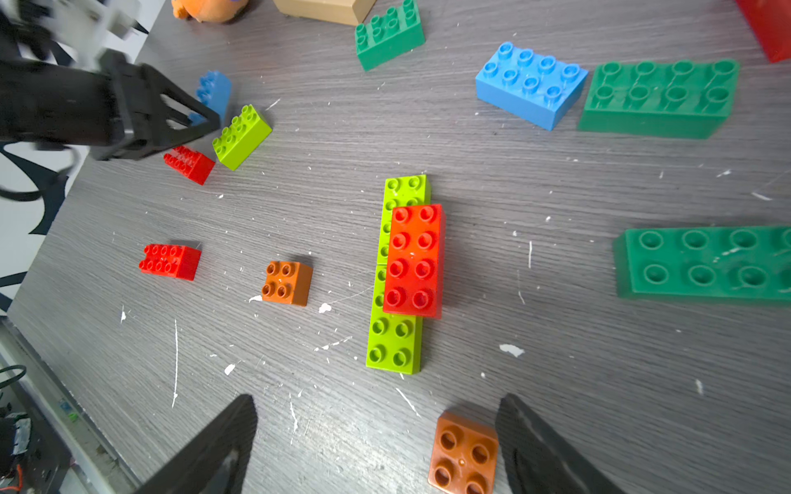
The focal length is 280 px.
The arm sets a ruler down so it separates the orange-brown brick at 465,441 from the green brick at 647,98. Which side of the ruler is the green brick at 647,98 on in the image, left or right? right
Does moving the orange-brown brick at 465,441 a short way to the left in the image take it farther from the green brick at 647,98? yes
Sorting by position in the frame with the lowest in the image listed first, which of the green brick at 647,98 or the orange-brown brick at 465,441 comes first? the orange-brown brick
To crop the orange-brown brick at 465,441 out of the photo while keeping the blue brick at 525,83, which edge should you trim from: bottom or top? bottom
